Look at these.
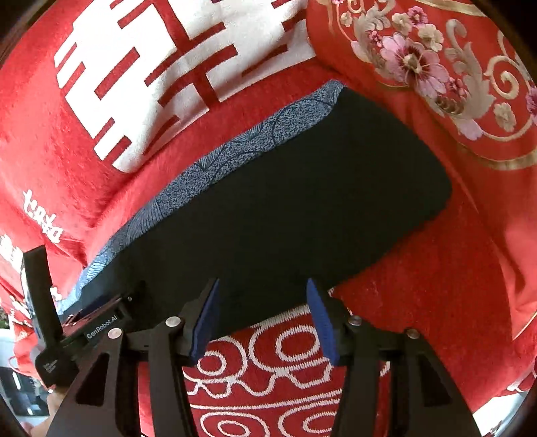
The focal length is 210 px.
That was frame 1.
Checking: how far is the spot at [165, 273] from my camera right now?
About 6.9 inches.

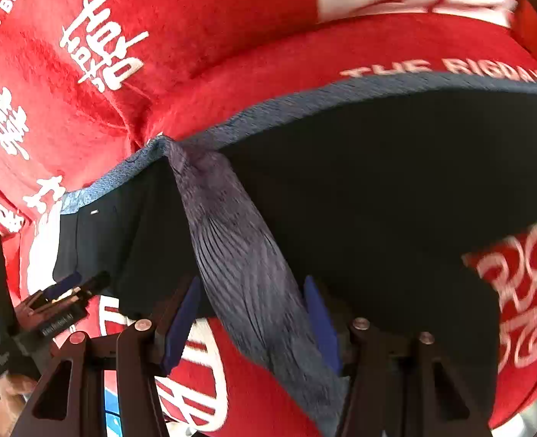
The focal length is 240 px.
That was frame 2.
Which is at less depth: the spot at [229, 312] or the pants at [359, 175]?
The spot at [229, 312].

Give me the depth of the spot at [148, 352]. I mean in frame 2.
About 2.3 inches.

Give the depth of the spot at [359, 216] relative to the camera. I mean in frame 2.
About 5.9 inches.

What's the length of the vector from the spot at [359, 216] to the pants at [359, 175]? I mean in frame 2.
About 1.2 inches.

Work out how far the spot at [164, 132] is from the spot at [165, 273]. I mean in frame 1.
About 7.6 inches.

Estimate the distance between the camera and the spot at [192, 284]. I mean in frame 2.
About 4.0 inches.

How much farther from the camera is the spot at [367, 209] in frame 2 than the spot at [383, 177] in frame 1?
1.1 inches.

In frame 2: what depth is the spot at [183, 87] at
About 10.0 inches.

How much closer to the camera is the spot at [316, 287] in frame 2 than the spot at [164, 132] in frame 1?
5.6 inches.

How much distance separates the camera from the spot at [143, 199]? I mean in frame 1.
About 10.0 inches.

